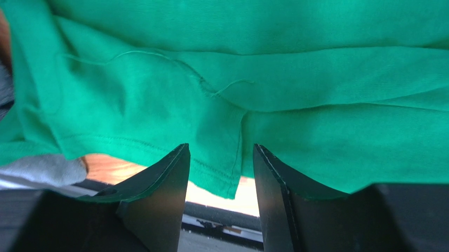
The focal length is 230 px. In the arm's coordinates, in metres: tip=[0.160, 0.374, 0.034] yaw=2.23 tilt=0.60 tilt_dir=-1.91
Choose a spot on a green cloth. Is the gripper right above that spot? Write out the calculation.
Green cloth: at (307, 77)
Where the gripper would land: (226, 144)
Offset right in the picture ≈ 0.048 m
Offset up in the picture ≈ 0.049 m
Picture right, in the arm's axes = (cos(yaw), sin(yaw)) = (cos(2.23), sin(2.23)) = (-0.612, 0.790)
Picture up, in the arm's axes = (-sin(yaw), cos(yaw)) = (-0.790, -0.612)
Move = offset right * picture right + offset up * picture up = 0.048 * (-0.612, 0.790) + 0.049 * (-0.790, -0.612) = (-0.068, 0.008) m
New position = tip + move = (0.160, 0.374) + (-0.068, 0.008) = (0.092, 0.382) m
Distance to move = sqrt((-0.068)^2 + 0.008^2) = 0.068 m
Lined up (within 0.02 m)? 0.068 >= 0.02, so no
